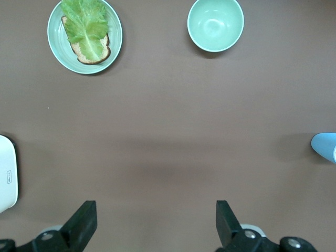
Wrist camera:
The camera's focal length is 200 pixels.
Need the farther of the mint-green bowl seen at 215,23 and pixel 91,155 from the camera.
Pixel 91,155.

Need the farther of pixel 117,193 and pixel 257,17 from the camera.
Pixel 117,193.

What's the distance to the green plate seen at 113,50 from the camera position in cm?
About 54.8 cm.

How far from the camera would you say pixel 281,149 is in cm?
About 58.1 cm.

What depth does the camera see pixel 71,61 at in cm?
About 55.2 cm.

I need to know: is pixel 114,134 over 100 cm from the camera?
No.

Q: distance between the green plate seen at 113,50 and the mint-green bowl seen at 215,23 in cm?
About 27.9 cm.

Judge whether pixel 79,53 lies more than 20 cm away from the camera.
Yes.

